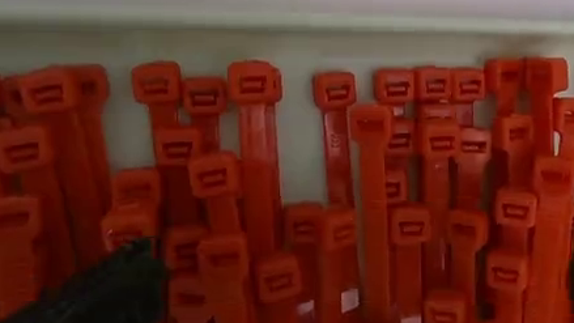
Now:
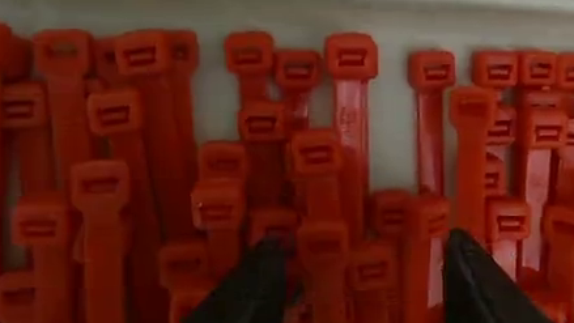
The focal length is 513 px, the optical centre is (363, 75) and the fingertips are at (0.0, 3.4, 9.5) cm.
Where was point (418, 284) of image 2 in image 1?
[331, 291]
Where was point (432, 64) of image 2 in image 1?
[333, 85]
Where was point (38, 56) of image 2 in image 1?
out of view
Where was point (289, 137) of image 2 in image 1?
[188, 163]
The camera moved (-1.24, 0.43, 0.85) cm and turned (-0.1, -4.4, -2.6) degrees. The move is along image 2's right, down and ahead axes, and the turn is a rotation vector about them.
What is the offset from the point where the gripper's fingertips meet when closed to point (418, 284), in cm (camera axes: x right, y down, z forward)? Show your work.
In image 1: (331, 291)
Lens distortion: small
Without the rotation = (331, 291) rotated by (0.1, 4.4, 2.6) degrees = (361, 289)
Shift in x = 361 - 418 = -57 px
Pixels from centre = 361 - 363 = -2 px
Depth = (focal length * move right - pixels from centre * move ahead) / shift = (513 * (-1.24) - (-2) * 0.85) / (-57) = (-636.12 - (-1.7)) / (-57) = -634.42 / (-57) = 11.1 cm
Right of the camera = (x - centre x) * depth / focal length = (418 - 363) * 11.1 / 513 = 1.2 cm
Down from the camera = (y - centre y) * depth / focal length = (284 - 75) * 11.1 / 513 = 4.5 cm
From the fingertips = (right, down, depth) - fingertips = (1.2, 4.5, 11.1) - (0.0, 3.4, 9.5) = (1.2, 1.1, 1.6) cm
Would closing now pinch that exact spot? maybe
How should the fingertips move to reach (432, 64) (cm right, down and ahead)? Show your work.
In image 1: (333, 85)
Lens distortion: small
Without the rotation = (333, 85) rotated by (0.1, 4.4, 2.6) degrees = (372, 84)
Shift in x = 372 - 432 = -60 px
Pixels from centre = 372 - 363 = 9 px
Depth = (focal length * move right - pixels from centre * move ahead) / shift = (513 * (-1.24) - 9 * 0.85) / (-60) = (-636.12 - 7.65) / (-60) = -643.77 / (-60) = 10.7 cm
Right of the camera = (x - centre x) * depth / focal length = (432 - 363) * 10.7 / 513 = 1.4 cm
Down from the camera = (y - centre y) * depth / focal length = (64 - 75) * 10.7 / 513 = -0.2 cm
From the fingertips = (right, down, depth) - fingertips = (1.4, -0.2, 10.7) - (0.0, 3.4, 9.5) = (1.4, -3.6, 1.2) cm
Would closing now pinch that exact spot? no
